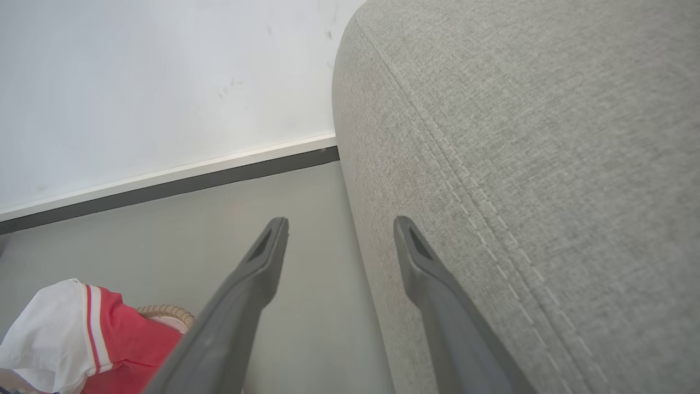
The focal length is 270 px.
Prompt: what is distance of the pale wall at pixel <136, 82> to the camera
Response: Around 16.4 inches.

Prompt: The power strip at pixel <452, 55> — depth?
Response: Power strip not visible.

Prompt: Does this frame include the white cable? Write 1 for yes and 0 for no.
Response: 0

